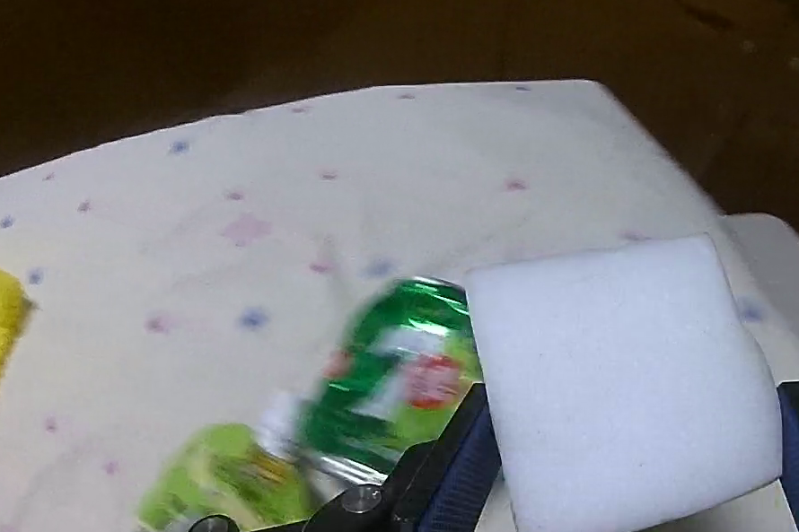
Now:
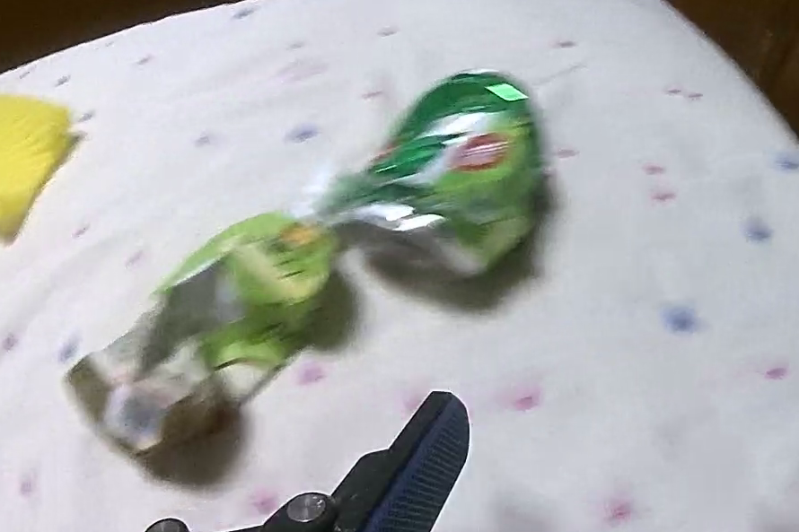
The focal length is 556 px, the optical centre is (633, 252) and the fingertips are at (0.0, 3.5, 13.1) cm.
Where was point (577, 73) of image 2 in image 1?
[529, 222]
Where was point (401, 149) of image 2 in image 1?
[355, 363]
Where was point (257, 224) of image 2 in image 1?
[225, 441]
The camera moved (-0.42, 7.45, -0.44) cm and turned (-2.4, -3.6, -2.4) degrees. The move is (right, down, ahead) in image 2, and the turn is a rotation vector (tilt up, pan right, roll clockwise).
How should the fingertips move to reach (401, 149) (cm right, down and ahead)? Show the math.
Match in image 1: (355, 363)
Lens distortion: too large to triangulate
Estimated depth ≈ 21.7 cm
Right of the camera ≈ -9.8 cm
Down from the camera ≈ -4.4 cm
Offset = (right, down, depth) - fingertips = (-9.8, -4.4, 21.7) - (0.0, 3.5, 13.1) = (-9.8, -7.9, 8.6) cm
Between the fingers? no
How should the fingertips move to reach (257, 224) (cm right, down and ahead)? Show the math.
Match in image 1: (225, 441)
Lens distortion: too large to triangulate
Estimated depth ≈ 18.0 cm
Right of the camera ≈ -14.6 cm
Down from the camera ≈ -1.1 cm
Offset = (right, down, depth) - fingertips = (-14.6, -1.1, 18.0) - (0.0, 3.5, 13.1) = (-14.6, -4.6, 4.9) cm
Between the fingers? no
